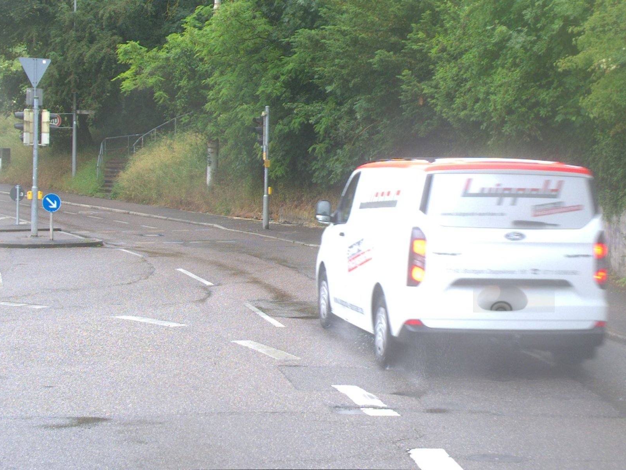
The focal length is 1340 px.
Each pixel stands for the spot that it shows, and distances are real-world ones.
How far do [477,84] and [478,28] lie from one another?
3.33ft

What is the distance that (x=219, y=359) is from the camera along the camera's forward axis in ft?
41.9

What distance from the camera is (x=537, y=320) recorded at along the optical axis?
11026 mm

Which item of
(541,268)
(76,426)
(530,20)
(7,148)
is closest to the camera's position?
(76,426)

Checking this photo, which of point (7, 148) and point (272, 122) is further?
point (7, 148)

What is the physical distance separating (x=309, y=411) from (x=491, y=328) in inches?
75.7

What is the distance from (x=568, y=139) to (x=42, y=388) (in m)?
13.9

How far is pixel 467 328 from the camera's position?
1100 cm

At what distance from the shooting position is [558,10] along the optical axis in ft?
72.5

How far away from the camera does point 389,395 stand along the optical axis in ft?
36.1

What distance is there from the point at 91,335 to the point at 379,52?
1465cm

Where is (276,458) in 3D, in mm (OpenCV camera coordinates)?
(-225, 1361, 8233)

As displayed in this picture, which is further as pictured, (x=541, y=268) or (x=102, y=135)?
(x=102, y=135)

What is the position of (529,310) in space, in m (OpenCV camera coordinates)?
(1.78, 0.62, 11.04)

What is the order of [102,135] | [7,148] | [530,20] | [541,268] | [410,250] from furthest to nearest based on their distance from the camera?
[7,148] → [102,135] → [530,20] → [410,250] → [541,268]

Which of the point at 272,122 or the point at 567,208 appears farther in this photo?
the point at 272,122

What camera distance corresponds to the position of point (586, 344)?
36.3ft

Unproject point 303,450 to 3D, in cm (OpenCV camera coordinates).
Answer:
(-6, 134, 841)

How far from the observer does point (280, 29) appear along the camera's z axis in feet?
119

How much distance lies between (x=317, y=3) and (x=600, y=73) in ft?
50.4

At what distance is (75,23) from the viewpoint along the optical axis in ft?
179

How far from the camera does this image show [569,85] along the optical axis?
22.1 meters

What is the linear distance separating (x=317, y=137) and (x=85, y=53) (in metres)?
18.0
